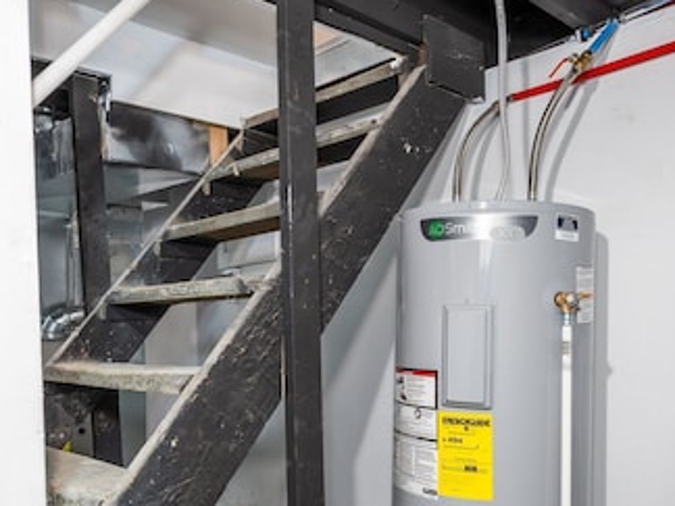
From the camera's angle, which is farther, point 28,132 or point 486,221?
point 486,221

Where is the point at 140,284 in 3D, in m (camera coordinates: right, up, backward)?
(-0.64, -0.11, -1.90)

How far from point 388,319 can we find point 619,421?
0.91 meters

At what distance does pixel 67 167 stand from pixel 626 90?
6.50ft

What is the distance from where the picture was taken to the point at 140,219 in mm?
3078

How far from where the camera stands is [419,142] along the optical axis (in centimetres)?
166

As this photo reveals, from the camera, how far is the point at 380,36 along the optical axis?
1.69m

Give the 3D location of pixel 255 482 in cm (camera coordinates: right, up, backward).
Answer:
(-43, -121, -298)

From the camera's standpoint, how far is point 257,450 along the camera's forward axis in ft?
9.65

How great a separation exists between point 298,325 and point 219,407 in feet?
0.81

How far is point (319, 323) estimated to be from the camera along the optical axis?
4.43 ft

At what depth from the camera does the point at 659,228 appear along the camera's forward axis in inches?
61.5

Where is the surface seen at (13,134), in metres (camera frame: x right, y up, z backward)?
(-0.54, 0.19, -1.01)

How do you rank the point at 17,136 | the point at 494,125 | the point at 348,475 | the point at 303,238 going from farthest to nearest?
the point at 348,475 → the point at 494,125 → the point at 303,238 → the point at 17,136

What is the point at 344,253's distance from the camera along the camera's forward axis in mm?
1463

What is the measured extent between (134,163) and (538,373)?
1.61m

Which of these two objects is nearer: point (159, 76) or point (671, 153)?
point (671, 153)

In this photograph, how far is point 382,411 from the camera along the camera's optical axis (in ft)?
7.37

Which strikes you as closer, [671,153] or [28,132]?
[28,132]

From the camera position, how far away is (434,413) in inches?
54.1

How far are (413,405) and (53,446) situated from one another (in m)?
1.06

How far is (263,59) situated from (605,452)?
1976 millimetres

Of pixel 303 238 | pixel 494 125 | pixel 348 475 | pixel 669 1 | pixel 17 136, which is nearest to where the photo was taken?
pixel 17 136
